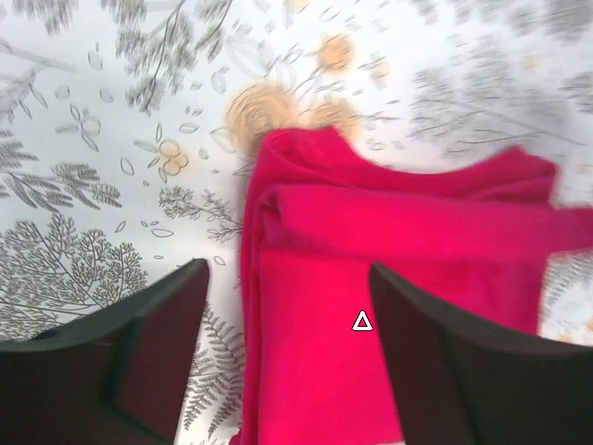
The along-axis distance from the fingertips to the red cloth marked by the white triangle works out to 0.011 m.
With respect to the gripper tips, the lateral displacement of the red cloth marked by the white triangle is 0.043 m right.
